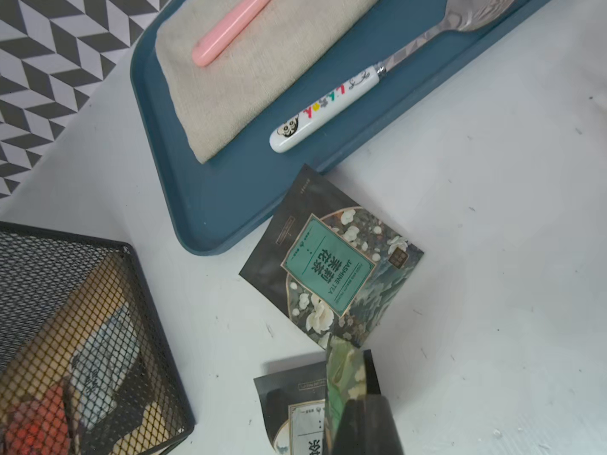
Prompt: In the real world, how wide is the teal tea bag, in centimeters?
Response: 9.2 centimetres

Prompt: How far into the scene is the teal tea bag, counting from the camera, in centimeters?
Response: 17.7 centimetres

